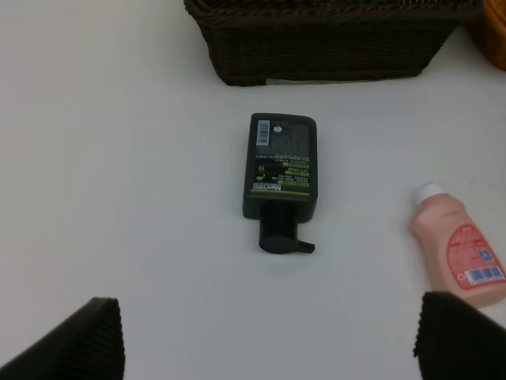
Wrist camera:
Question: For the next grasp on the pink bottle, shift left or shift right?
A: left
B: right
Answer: B

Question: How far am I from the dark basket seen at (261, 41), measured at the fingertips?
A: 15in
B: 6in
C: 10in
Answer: A

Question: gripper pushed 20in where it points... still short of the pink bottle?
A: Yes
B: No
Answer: B

